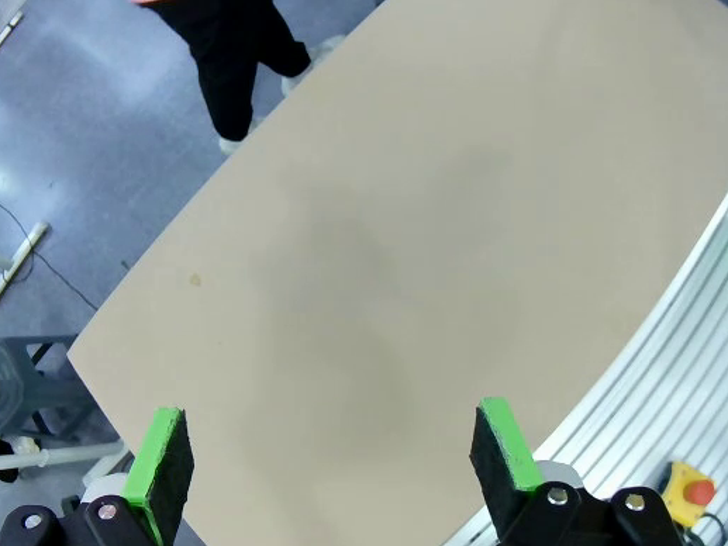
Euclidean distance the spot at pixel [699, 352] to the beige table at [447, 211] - 47 cm
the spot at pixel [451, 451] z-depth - 60 cm
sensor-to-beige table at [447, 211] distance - 66 cm
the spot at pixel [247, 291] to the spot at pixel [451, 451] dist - 35 cm
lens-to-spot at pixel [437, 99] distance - 70 cm
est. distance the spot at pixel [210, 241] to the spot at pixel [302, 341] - 21 cm
